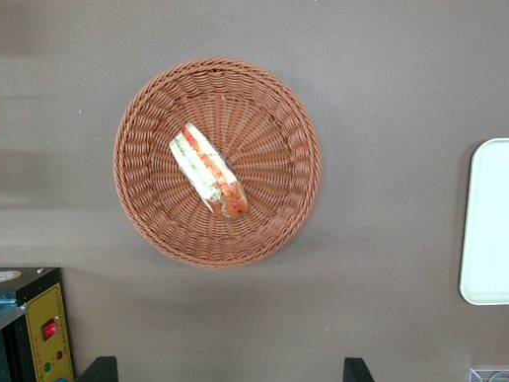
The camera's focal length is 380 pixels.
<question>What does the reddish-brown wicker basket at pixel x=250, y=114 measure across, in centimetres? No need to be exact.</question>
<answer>29</answer>
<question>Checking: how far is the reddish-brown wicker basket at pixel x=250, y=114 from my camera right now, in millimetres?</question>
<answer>561</answer>
